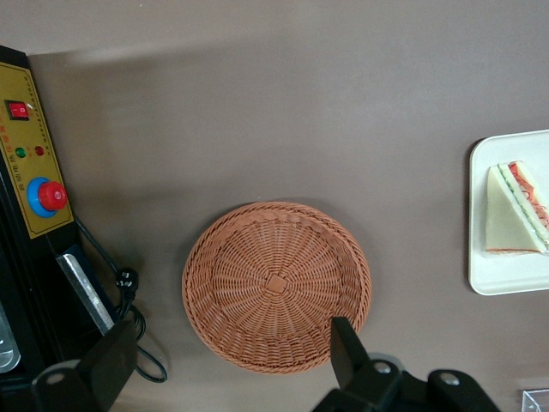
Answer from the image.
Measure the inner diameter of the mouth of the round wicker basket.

roughly 272 mm

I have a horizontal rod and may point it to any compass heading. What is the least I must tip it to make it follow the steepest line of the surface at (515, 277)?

roughly 1°

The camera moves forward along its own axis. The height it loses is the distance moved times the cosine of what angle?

roughly 13°

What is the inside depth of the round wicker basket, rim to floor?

roughly 44 mm

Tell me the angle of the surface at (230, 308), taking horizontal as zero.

roughly 3°

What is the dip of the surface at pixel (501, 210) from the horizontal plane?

roughly 85°

